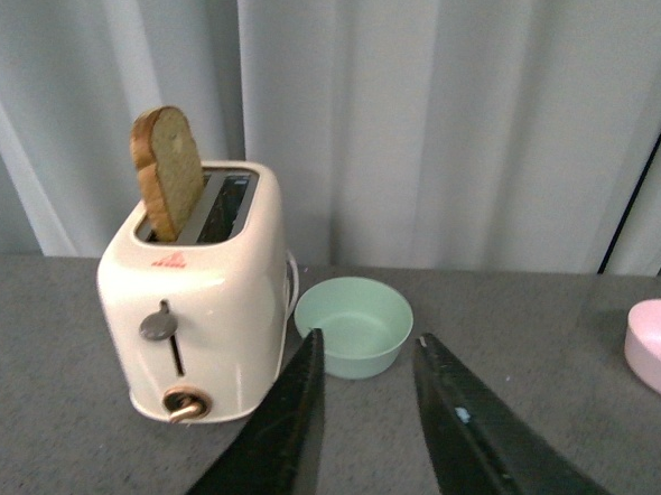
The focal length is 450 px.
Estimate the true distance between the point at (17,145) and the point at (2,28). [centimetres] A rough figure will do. Roughly 12 centimeters in a straight line.
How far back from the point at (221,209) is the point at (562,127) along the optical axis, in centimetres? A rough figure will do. By about 10 centimeters.
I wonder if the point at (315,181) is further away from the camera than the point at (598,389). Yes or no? yes
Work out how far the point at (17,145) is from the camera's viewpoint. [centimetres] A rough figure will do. It's 50 centimeters away.
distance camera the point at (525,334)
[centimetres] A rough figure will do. Maybe 51 centimeters.
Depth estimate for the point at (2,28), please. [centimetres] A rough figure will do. Looks like 44 centimeters.
